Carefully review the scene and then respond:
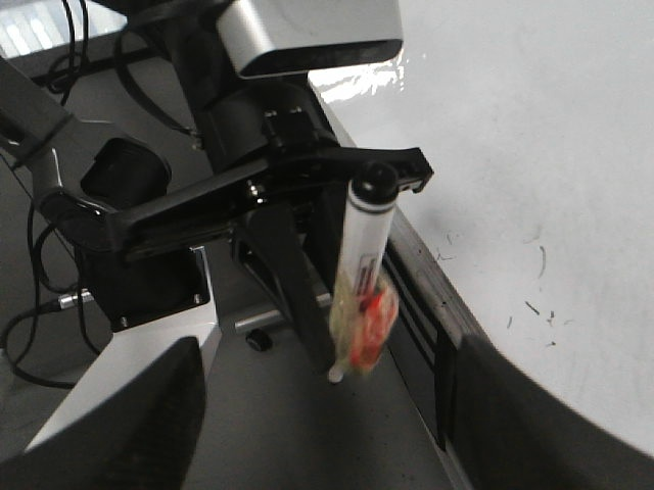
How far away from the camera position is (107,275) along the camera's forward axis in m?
0.420

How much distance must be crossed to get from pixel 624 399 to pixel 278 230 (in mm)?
171

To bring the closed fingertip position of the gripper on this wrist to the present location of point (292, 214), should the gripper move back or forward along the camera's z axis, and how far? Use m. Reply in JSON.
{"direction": "forward", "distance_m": 0.085}

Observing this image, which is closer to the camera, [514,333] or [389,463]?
[514,333]

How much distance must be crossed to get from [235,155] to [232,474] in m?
1.158

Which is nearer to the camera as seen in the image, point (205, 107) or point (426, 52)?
point (205, 107)

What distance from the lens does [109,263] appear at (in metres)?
0.415

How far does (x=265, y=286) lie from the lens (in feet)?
0.674

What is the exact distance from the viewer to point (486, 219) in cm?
31.7

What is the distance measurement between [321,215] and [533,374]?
143 mm

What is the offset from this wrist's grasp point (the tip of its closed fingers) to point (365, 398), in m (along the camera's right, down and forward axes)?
(0.078, 0.346, 1.037)

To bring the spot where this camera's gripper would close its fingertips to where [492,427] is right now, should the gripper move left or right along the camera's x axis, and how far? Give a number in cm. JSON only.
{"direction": "right", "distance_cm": 2.7}

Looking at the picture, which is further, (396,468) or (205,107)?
(396,468)

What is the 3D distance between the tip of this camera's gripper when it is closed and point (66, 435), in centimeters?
5.8

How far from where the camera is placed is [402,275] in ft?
1.222

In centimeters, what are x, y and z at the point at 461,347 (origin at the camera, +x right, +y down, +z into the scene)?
(2.7, 2.3, 10.2)

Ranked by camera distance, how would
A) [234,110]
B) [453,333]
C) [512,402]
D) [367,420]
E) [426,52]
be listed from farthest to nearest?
[367,420]
[426,52]
[453,333]
[234,110]
[512,402]

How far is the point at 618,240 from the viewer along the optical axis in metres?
0.247

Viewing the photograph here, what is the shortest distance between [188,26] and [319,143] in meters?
0.077

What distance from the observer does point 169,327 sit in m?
0.467

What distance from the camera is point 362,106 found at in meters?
0.474

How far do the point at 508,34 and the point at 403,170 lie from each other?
17.5cm

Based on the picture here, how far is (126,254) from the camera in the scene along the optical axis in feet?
0.672

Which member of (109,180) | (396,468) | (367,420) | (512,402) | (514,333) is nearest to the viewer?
(512,402)

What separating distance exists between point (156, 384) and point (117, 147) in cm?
33.6

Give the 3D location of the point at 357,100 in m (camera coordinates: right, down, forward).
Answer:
(0.025, -0.129, 0.484)

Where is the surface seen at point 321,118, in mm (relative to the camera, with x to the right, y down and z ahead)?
(-4, -52, 224)
